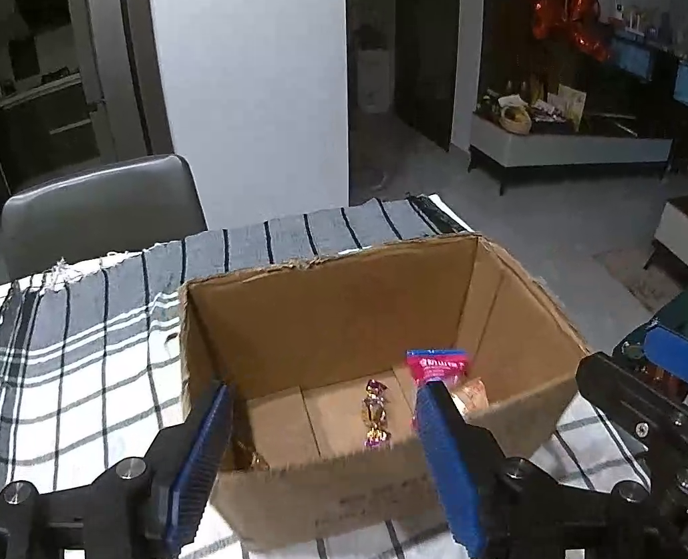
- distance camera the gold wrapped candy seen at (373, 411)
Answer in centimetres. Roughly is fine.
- It's 34 cm away.
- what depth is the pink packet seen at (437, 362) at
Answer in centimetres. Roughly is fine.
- Maybe 35 cm.
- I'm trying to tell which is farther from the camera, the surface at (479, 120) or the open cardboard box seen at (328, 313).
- I think the surface at (479, 120).
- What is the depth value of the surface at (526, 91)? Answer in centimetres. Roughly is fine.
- About 221 cm.
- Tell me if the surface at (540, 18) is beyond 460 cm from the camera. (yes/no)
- no
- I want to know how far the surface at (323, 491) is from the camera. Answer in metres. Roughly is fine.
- 0.19 m, roughly.
